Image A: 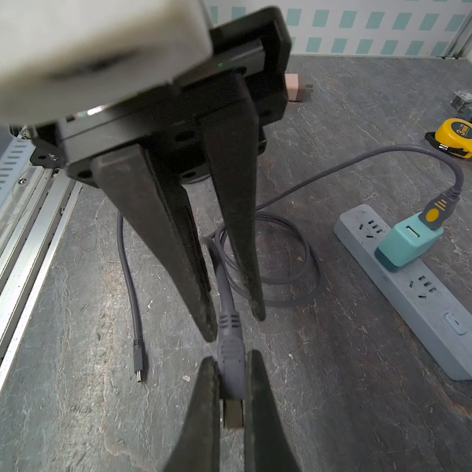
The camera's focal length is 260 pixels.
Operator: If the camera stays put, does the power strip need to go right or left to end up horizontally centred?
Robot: Left
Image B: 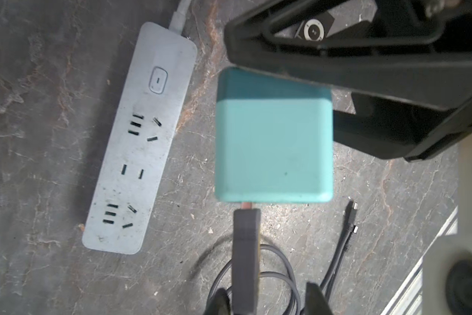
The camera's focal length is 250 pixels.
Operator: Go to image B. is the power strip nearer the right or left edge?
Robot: Left
